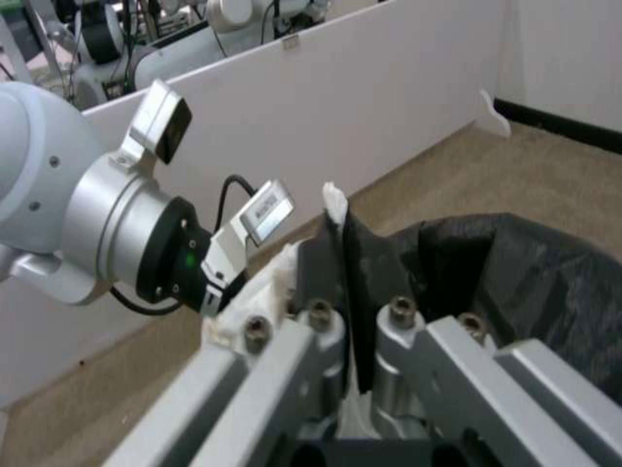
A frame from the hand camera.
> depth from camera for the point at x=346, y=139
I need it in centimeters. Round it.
About 95 cm.
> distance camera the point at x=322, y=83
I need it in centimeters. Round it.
About 85 cm.
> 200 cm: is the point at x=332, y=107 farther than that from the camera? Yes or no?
No.
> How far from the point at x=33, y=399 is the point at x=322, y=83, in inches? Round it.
About 37 in.
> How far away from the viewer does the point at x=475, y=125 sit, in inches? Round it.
About 49 in.
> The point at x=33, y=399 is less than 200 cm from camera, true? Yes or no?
Yes.
